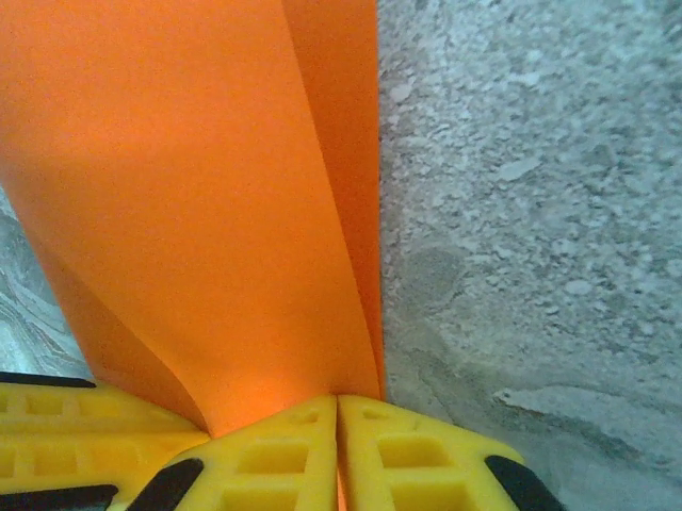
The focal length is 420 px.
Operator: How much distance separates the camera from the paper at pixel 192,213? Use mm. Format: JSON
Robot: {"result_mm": 95}
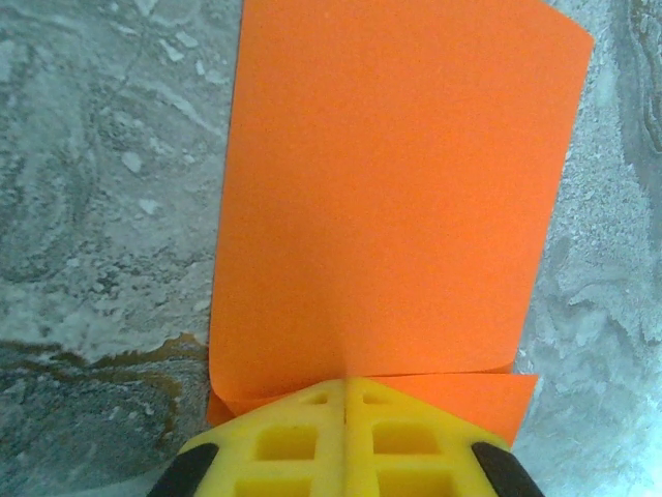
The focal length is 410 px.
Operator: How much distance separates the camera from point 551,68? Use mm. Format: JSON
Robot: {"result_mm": 109}
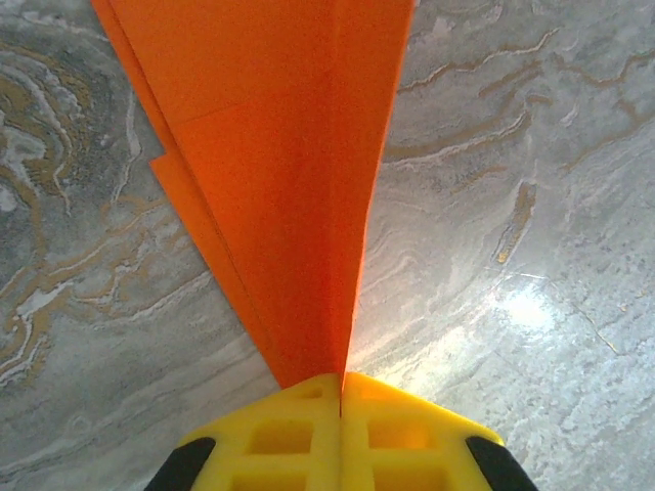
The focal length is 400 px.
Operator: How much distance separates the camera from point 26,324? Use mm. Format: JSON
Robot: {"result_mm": 82}
